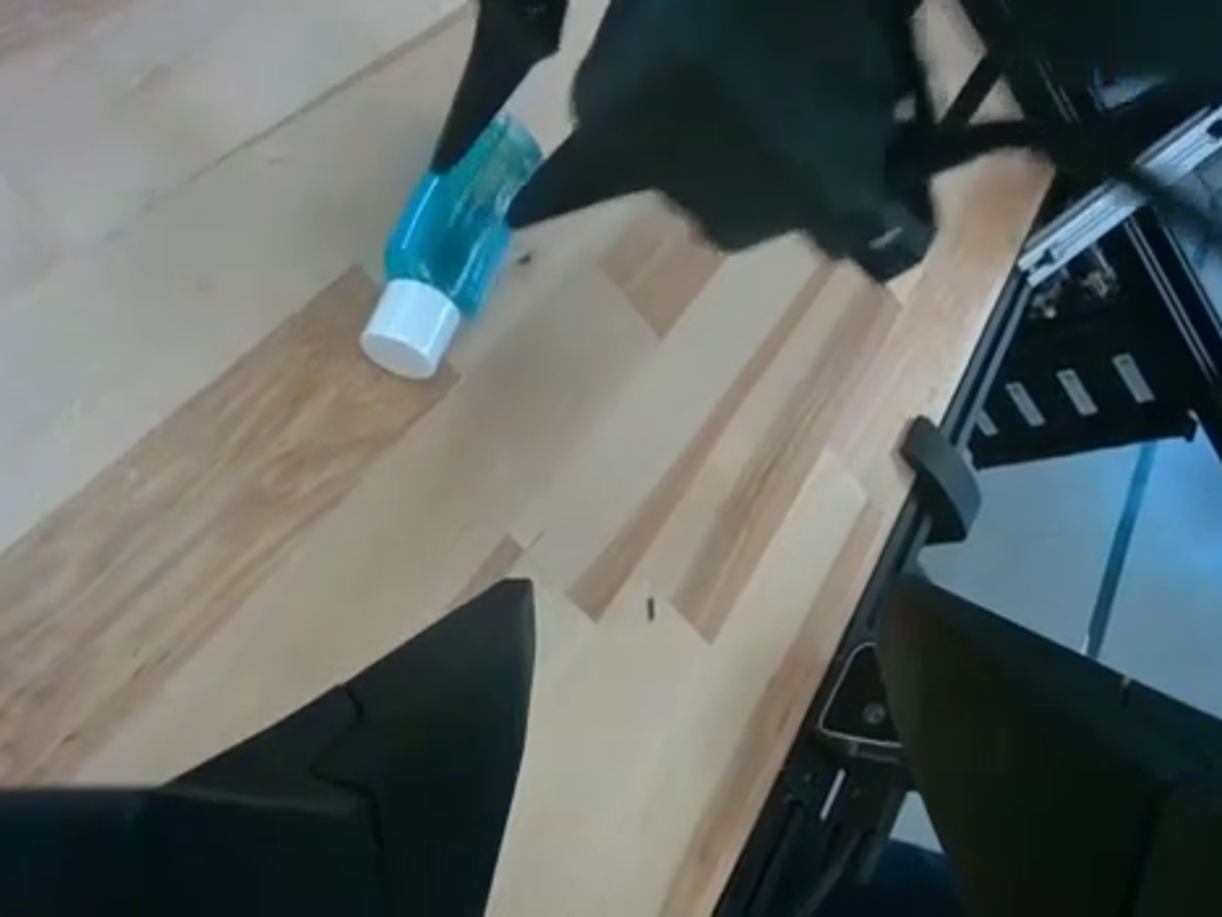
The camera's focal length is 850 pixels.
Q: Which side of the white cap at (411, 325) do I nudge, left or right, so it ends up farther from the middle of the image?
1: left
2: right
A: 2: right
Q: Which side should I shove the white cap at (411, 325) from, right or left, so it slides out of the frame across the more distant side edge?
1: right
2: left
A: 2: left
